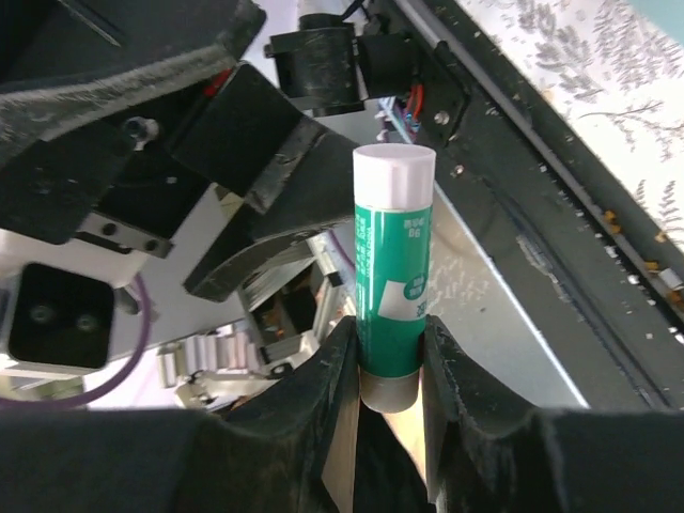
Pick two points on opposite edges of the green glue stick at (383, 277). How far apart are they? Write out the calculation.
Physical size ≈ 1.8 cm
Opposite edges: (356, 277), (426, 277)
Size in pixels = 426 - 356 = 70 px
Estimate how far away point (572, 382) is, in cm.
41.8
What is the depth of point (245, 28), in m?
0.10
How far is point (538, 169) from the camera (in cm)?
38.7
